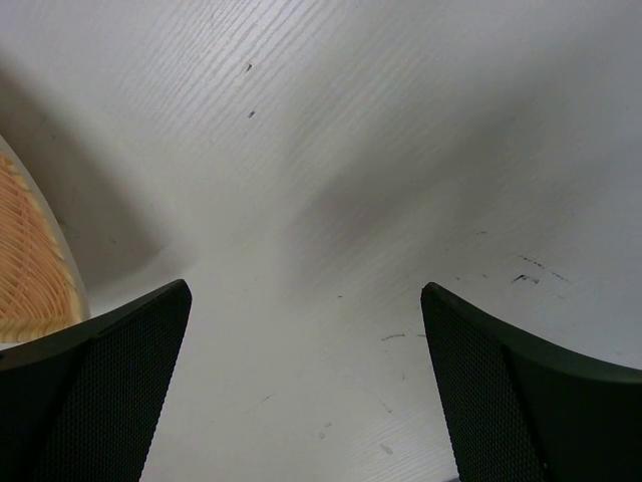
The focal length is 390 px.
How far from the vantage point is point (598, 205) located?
0.651ft

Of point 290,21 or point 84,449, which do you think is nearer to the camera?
point 84,449

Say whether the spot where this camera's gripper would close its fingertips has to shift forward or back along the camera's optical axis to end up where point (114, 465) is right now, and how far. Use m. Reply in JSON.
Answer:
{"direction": "back", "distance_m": 0.052}

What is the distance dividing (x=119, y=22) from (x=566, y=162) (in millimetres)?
228

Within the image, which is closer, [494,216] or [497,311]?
[494,216]

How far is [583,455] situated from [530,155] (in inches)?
6.41

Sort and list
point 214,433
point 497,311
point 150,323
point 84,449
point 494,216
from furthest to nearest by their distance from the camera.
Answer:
point 214,433
point 497,311
point 494,216
point 150,323
point 84,449

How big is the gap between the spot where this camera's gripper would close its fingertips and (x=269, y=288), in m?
0.105

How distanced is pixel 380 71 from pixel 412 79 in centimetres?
1.5

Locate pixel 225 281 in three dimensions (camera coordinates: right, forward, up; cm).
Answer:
(-6.2, 25.2, -2.2)

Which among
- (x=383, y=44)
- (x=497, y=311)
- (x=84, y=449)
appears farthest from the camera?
(x=497, y=311)

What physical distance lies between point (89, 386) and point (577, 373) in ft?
0.326

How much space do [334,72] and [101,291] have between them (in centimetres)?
21.3

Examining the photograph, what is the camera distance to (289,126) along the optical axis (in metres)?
0.201

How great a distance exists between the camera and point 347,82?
18.8 cm

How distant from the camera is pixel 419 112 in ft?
0.622

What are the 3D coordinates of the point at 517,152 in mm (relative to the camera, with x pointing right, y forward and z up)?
(96, 192, 47)

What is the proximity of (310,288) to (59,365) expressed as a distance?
175 millimetres

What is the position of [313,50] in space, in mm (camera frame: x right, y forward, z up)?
(-4, 183, 92)

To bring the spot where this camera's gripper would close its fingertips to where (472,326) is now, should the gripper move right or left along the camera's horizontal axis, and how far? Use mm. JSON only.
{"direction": "right", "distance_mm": 46}

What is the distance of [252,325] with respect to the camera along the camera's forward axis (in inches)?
10.49

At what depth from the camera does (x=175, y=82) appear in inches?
7.80

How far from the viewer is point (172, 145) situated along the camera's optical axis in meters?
0.214

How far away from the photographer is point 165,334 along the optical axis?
0.420 feet

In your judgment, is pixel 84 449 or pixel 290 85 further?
pixel 290 85

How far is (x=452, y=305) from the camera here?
0.120m

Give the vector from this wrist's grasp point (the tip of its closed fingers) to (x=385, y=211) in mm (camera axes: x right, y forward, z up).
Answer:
(42, 66, 36)
